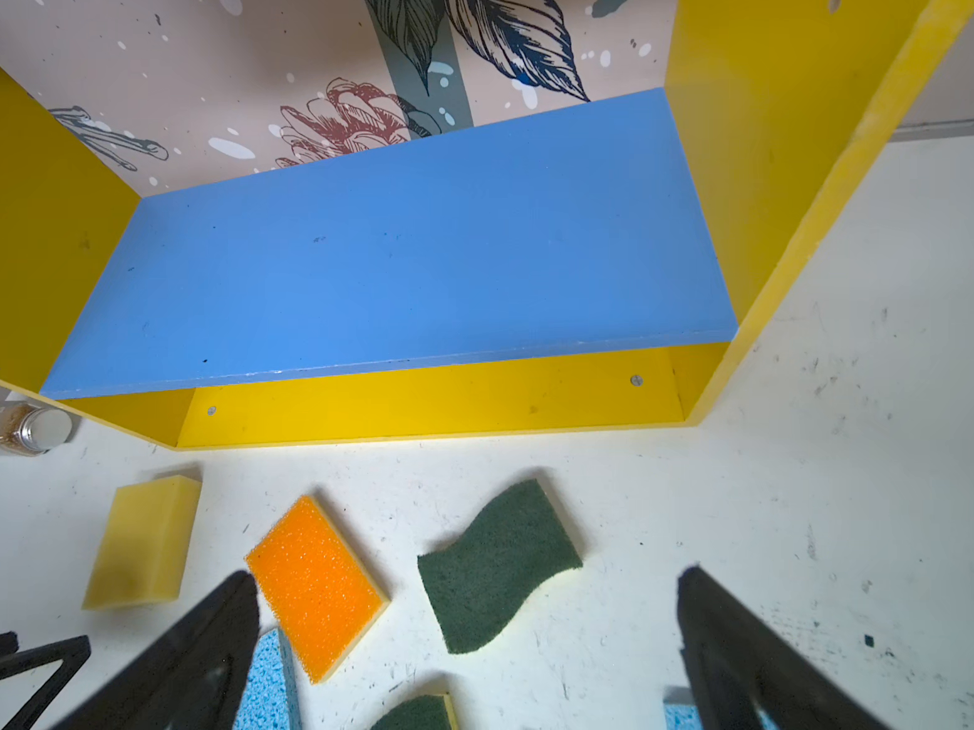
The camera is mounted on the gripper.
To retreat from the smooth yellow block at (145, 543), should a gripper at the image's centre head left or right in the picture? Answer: Right.
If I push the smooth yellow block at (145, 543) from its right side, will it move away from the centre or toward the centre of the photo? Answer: Away from the centre.
